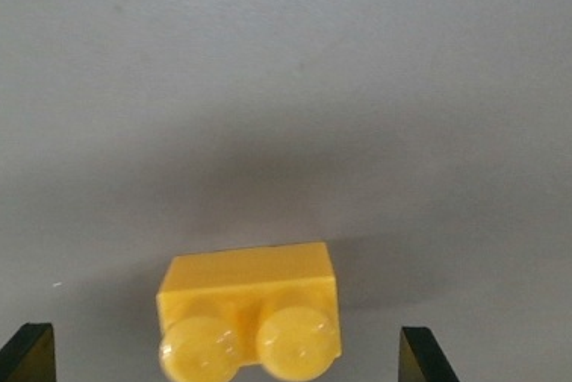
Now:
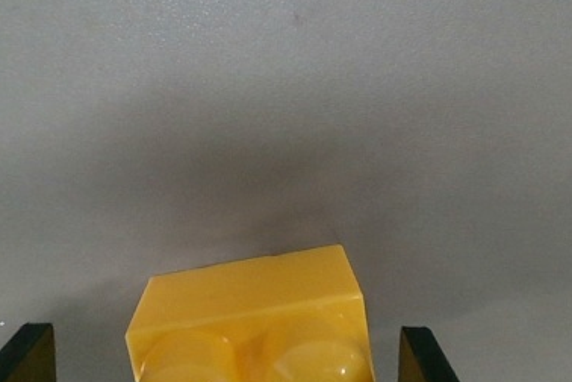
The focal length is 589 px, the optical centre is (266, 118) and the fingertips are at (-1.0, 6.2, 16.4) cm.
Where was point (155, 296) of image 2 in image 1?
[178, 270]
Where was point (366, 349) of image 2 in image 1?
[335, 318]
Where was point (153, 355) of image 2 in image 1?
[176, 311]
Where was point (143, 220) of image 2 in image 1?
[172, 212]
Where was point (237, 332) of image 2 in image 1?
[240, 298]
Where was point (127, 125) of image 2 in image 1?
[165, 139]
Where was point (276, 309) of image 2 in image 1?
[269, 285]
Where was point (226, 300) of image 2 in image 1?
[233, 276]
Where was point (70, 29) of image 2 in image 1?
[127, 63]
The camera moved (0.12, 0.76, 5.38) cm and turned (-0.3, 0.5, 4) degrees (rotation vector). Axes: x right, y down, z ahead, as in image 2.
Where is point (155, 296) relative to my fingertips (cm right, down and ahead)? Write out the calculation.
In image 1: (178, 270)
Lens distortion: small
With the camera's turn undone = (178, 270) rotated by (0.3, -0.5, -4) degrees = (184, 273)
Shift in x = 184 - 155 = 29 px
Pixels from centre = 184 - 266 = -82 px
Depth = (focal length × move right - pixels from centre × move ahead) / shift = (589 × 0.12 - (-82) × 5.38) / 29 = (70.68 - (-441.16)) / 29 = 511.84 / 29 = 17.6 cm
Right of the camera = (x - centre x) × depth / focal length = (155 - 266) × 17.6 / 589 = -3.3 cm
Down from the camera = (y - centre y) × depth / focal length = (296 - 118) × 17.6 / 589 = 5.3 cm
Offset = (right, down, depth) - fingertips = (-3.3, 5.3, 17.6) - (-1.0, 6.2, 16.4) = (-2.3, -0.9, 1.2) cm
Between the fingers? maybe
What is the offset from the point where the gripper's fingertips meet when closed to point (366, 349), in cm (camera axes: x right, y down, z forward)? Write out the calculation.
In image 1: (335, 318)
Lens distortion: small
With the camera's turn undone = (335, 318) rotated by (0.3, -0.5, -4) degrees = (343, 309)
Shift in y = 309 - 349 = -40 px
Pixels from centre = 309 - 118 = 191 px
Depth = (focal length × move down - pixels from centre × move ahead) / shift = (589 × 0.76 - 191 × 5.38) / (-40) = (447.64 - 1027.58) / (-40) = -579.94 / (-40) = 14.5 cm
Right of the camera = (x - centre x) × depth / focal length = (366 - 266) × 14.5 / 589 = 2.5 cm
Down from the camera = (y - centre y) × depth / focal length = (349 - 118) × 14.5 / 589 = 5.7 cm
Offset = (right, down, depth) - fingertips = (2.5, 5.7, 14.5) - (-1.0, 6.2, 16.4) = (3.5, -0.5, -1.9) cm
Between the fingers? maybe
